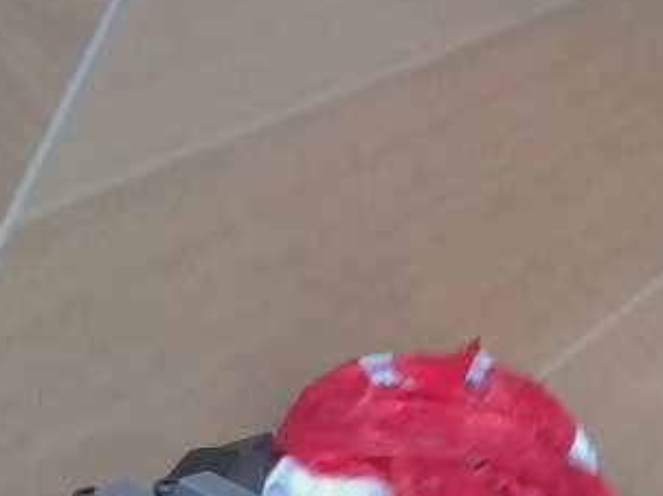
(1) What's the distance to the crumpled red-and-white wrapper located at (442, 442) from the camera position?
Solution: Looks like 200 mm.
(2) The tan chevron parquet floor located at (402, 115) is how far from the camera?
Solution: Looks like 310 mm.
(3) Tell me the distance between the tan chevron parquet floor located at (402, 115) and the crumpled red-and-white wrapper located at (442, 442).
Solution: I get 145 mm.
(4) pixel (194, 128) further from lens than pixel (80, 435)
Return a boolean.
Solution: True
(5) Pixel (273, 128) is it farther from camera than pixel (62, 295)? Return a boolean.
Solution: True
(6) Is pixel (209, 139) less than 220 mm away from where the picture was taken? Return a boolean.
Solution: False
